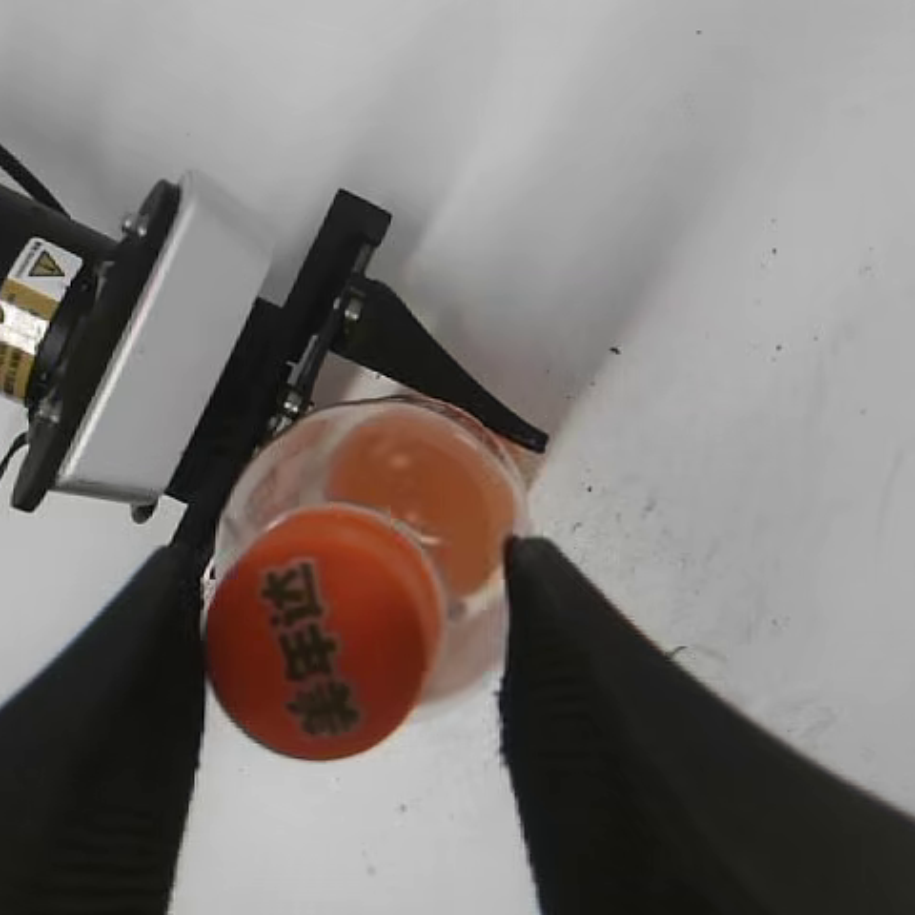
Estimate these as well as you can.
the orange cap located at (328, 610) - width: 3 cm.
